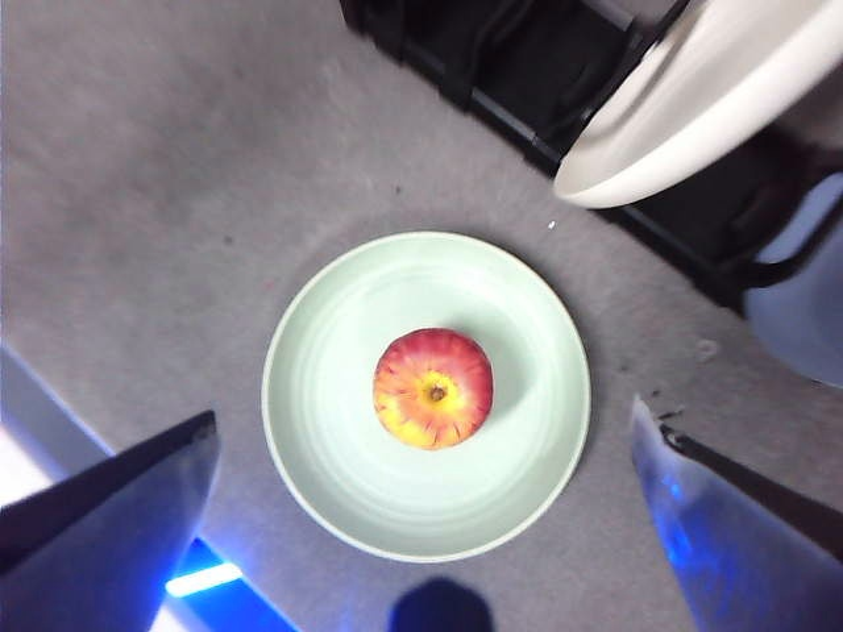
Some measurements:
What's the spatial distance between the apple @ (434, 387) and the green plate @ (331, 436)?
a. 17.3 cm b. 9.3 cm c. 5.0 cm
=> b. 9.3 cm
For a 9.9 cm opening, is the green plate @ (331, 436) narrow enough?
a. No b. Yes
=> a. No
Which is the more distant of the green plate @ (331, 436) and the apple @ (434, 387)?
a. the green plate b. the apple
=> a. the green plate
